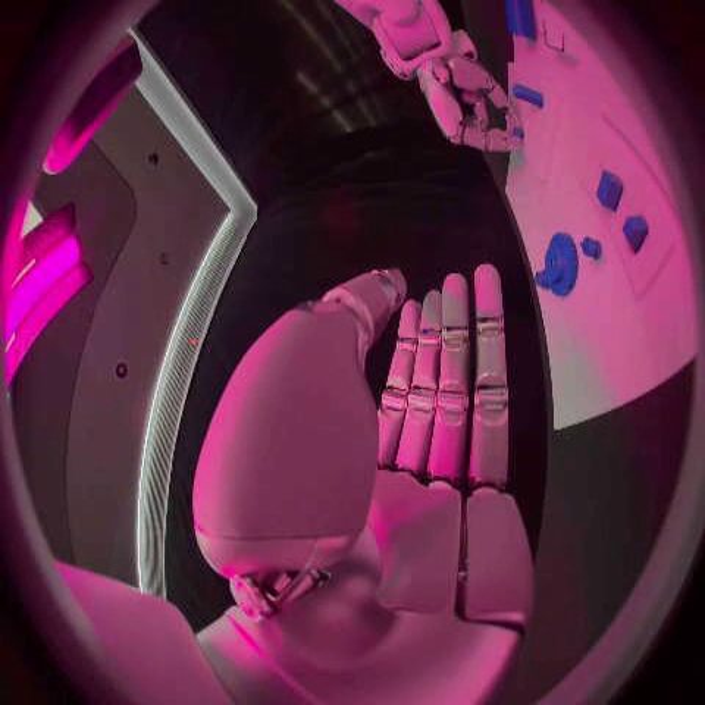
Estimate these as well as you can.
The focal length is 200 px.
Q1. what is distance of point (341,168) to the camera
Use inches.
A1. 45.4 inches.

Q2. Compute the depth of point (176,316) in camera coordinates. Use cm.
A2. 106.1 centimeters.

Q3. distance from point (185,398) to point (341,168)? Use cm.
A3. 171.8 centimeters.

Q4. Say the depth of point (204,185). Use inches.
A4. 42.7 inches.

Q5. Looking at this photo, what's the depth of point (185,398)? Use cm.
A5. 110.2 centimeters.

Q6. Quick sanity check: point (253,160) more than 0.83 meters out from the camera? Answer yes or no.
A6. Yes.

